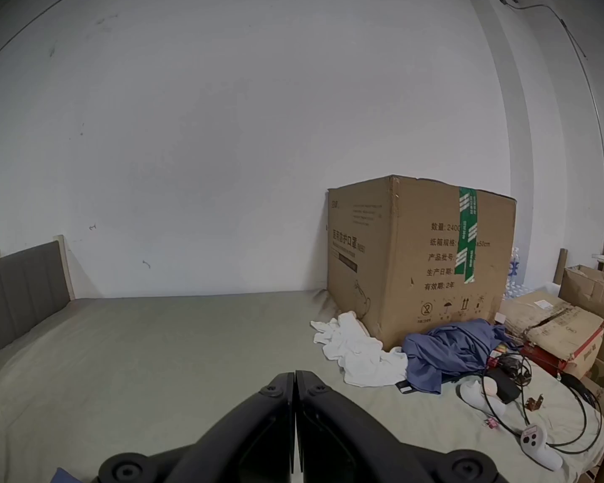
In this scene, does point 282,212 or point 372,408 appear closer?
point 372,408

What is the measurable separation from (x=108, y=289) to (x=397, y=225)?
1422 millimetres

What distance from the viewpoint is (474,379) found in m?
0.437

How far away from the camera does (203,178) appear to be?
104.0cm

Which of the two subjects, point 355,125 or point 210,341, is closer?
point 210,341

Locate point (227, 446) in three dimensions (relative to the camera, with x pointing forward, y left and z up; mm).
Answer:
(46, 21, -55)

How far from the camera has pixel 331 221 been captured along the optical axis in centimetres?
110.1

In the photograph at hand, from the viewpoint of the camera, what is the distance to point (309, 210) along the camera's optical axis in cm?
113.9

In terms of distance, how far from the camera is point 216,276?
43.87 inches

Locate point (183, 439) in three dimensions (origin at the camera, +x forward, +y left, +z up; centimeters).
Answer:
(30.6, 22.8, -36.7)

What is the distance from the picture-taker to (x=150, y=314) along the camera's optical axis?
0.844 m

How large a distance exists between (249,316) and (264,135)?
31.84 inches

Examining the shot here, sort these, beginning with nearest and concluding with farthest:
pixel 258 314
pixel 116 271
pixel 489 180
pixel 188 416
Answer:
pixel 188 416 < pixel 258 314 < pixel 116 271 < pixel 489 180

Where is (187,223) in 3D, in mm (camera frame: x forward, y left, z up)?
(1058, 543, 96)

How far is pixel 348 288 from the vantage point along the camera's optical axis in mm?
869

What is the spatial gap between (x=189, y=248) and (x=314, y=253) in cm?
61.1

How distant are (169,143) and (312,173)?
2.343 ft

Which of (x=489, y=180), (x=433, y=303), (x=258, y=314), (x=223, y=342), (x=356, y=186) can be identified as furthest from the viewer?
(x=489, y=180)

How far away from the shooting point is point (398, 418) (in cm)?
37.2

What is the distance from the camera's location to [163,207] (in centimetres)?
102.7

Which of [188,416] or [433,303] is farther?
[433,303]

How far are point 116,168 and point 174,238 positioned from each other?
1.677ft

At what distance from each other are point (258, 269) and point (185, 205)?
0.474 metres
